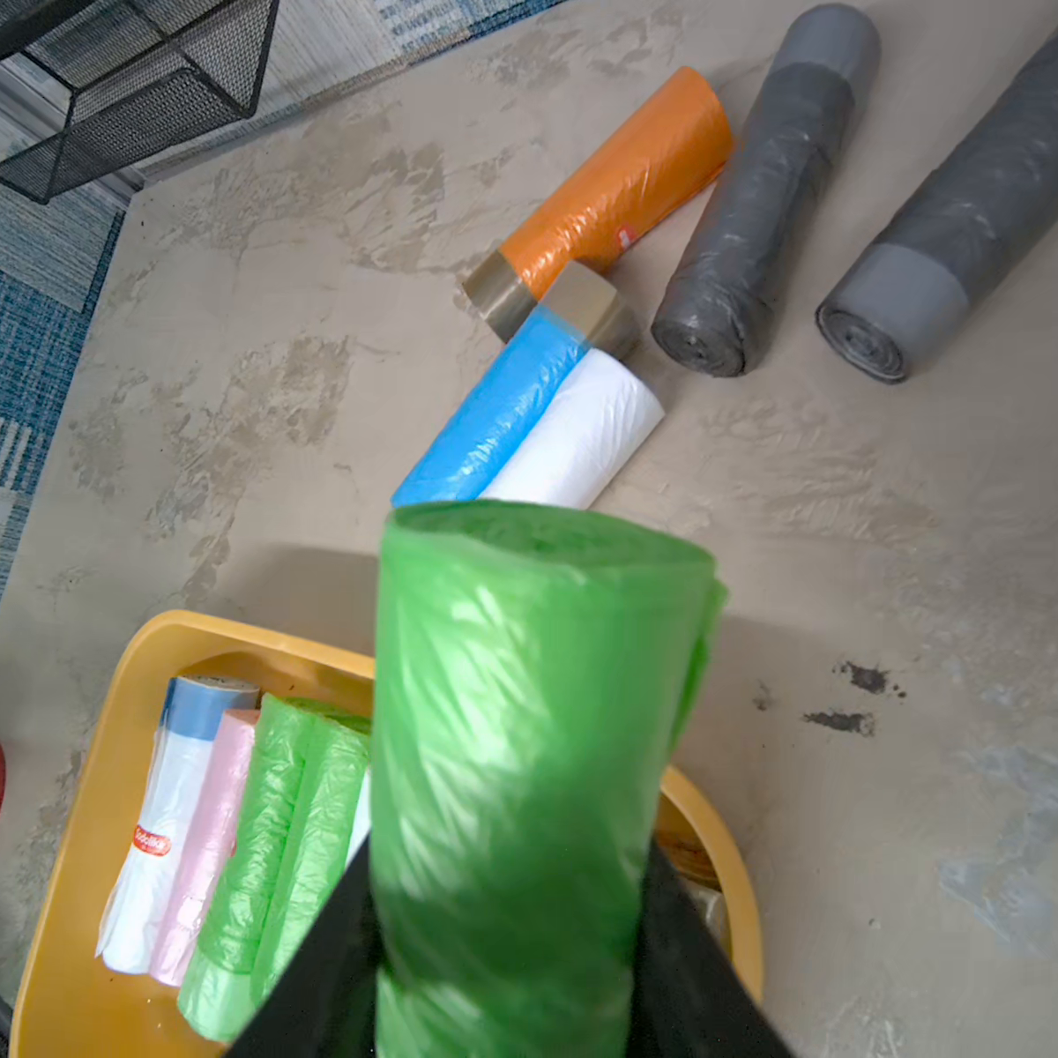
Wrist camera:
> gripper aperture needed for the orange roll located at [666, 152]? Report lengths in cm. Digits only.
4.5
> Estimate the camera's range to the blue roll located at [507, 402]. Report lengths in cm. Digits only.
29.8
